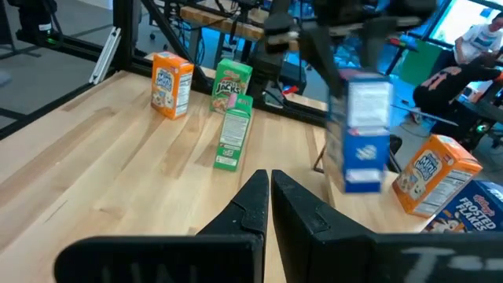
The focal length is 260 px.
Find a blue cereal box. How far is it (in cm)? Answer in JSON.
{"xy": [357, 156], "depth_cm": 26.2}
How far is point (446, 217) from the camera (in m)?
0.35
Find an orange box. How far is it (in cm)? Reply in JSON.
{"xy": [442, 167], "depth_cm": 38.4}
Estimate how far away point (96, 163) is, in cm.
40.0
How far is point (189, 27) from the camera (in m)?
1.86
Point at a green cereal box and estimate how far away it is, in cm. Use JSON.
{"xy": [233, 75], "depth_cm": 57.7}
